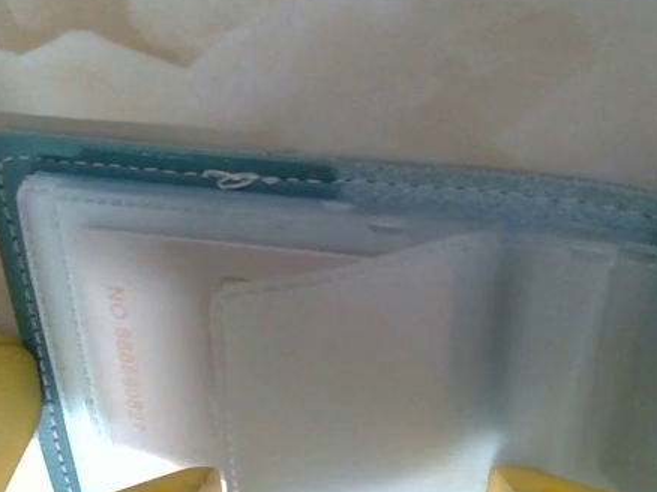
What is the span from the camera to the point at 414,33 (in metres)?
0.075

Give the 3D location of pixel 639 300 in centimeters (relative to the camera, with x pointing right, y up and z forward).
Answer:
(4.1, -0.7, 7.6)

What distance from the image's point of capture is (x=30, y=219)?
0.096 m

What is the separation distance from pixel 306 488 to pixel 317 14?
7.1 centimetres

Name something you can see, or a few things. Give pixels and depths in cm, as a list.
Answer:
- card holder (323,177): 8.4 cm

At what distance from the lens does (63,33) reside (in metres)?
0.087

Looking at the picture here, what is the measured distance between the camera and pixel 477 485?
0.293 ft

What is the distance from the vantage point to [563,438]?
0.273ft

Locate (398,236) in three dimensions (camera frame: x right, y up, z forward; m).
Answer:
(0.009, 0.001, 0.077)

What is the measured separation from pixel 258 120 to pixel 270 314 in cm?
2.7

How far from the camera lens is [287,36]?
7.9 cm

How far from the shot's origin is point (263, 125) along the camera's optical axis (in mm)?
85

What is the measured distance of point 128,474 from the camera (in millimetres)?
110

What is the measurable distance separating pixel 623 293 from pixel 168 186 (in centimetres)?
6.4

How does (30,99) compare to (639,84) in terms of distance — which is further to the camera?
(30,99)
